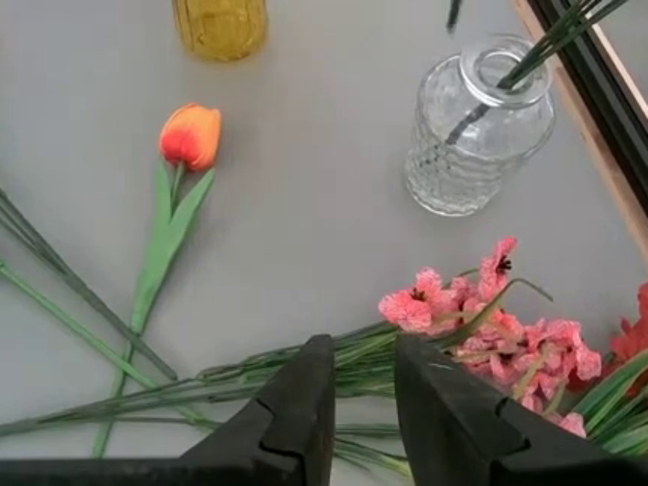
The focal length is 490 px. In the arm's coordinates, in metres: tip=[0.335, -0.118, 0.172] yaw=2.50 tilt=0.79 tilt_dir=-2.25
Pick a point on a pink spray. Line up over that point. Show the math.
Pink spray: at (493, 325)
Spot straight below the gripper: (325, 442)
Offset right in the picture ≈ 0.092 m
Offset up in the picture ≈ 0.060 m
Picture right, in the arm's axes = (cos(yaw), sin(yaw)) = (cos(2.50), sin(2.50)) = (-0.801, 0.598)
Picture up, in the arm's axes = (-sin(yaw), cos(yaw)) = (-0.598, -0.801)
Move = offset right × picture right + offset up × picture up = 0.092 × (-0.801, 0.598) + 0.060 × (-0.598, -0.801) = (-0.110, 0.007) m
Goal = tip + move = (0.335, -0.118) + (-0.110, 0.007) = (0.225, -0.111) m
Distance to move = √((-0.110)² + 0.007²) = 0.110 m
Already lined up (within 0.02 m)? 0.110 ≥ 0.02, so no
